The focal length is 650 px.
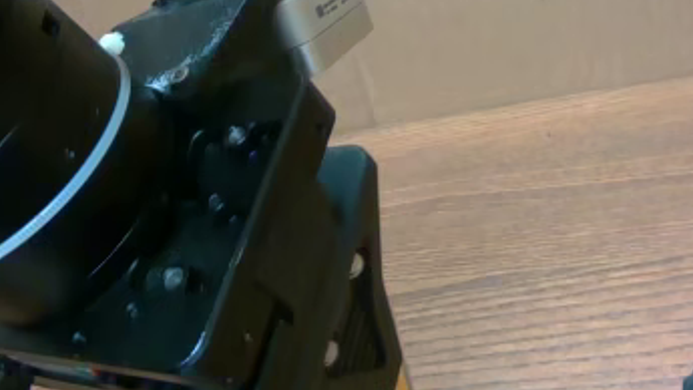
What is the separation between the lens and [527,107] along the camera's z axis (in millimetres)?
589

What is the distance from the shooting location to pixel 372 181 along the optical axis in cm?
15.9

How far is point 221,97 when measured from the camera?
5.65 inches

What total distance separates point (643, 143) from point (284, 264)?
430mm

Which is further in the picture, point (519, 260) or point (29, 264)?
point (519, 260)

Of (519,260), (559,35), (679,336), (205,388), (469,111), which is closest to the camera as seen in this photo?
(205,388)

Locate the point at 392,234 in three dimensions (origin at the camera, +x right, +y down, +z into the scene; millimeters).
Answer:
(34, 28, 474)

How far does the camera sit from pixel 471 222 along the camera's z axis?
458 millimetres

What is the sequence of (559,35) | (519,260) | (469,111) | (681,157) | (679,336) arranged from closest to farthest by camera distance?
(679,336) < (519,260) < (681,157) < (559,35) < (469,111)

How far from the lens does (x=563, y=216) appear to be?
0.435 metres

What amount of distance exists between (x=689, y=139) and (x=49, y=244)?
0.471 m

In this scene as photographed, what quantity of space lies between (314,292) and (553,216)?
33.6 centimetres

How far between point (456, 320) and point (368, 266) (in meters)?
0.223

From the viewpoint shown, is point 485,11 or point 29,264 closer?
point 29,264

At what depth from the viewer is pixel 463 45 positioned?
586mm

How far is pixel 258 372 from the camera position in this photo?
4.79 inches

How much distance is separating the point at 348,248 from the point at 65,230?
59mm

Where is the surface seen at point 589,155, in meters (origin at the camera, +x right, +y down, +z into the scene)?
(0.186, -0.030, 0.490)

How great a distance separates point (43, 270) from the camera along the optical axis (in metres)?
0.117

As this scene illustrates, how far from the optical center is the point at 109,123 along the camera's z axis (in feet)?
0.389

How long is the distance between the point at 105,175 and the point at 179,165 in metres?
0.019

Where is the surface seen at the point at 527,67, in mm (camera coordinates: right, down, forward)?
(165, -116, 583)
